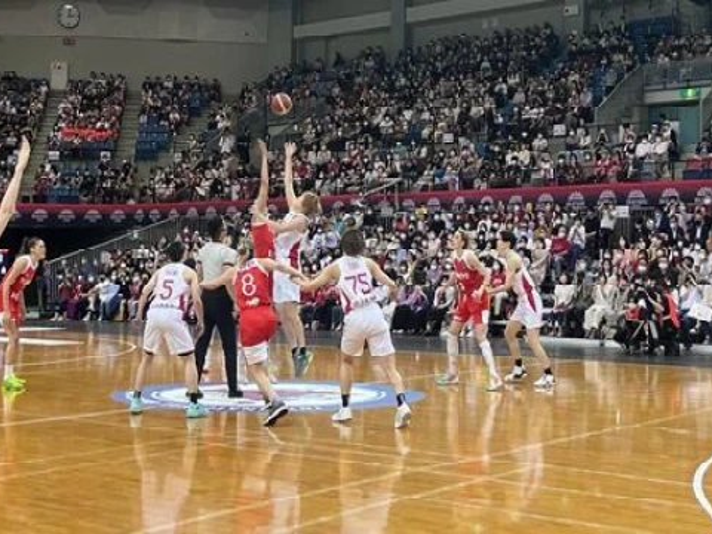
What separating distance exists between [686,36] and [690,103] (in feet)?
12.5

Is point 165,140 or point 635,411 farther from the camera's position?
point 165,140

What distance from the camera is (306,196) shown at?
10.7 m

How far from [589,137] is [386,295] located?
8353 millimetres

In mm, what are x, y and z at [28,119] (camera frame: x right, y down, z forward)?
(-12927, -5834, 41281)

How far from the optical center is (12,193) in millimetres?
6249

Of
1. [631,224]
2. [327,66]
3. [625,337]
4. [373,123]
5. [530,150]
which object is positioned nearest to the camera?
[625,337]

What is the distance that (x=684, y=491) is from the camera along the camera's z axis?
6.93 m

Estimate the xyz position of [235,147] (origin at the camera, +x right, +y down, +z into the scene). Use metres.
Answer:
(-4.48, -4.42, 38.63)

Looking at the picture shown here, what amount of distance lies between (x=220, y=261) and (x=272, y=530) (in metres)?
5.60

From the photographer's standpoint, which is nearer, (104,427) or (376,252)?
(104,427)

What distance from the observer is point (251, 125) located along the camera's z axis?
40249mm

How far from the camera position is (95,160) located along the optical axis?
39.8 metres

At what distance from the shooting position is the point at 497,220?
25.3 metres

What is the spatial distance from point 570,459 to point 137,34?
40.6 m

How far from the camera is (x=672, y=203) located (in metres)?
23.2

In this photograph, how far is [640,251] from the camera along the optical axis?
2155 centimetres

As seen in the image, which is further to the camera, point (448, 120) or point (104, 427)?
point (448, 120)

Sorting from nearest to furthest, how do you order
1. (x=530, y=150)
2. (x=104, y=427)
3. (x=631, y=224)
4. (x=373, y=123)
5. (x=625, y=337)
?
(x=104, y=427) < (x=625, y=337) < (x=631, y=224) < (x=530, y=150) < (x=373, y=123)

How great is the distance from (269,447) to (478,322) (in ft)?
17.2

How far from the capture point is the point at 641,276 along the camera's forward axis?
19618 mm

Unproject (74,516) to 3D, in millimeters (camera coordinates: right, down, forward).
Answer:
(-1666, 1481, 6188)

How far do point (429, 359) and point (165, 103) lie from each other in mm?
28619
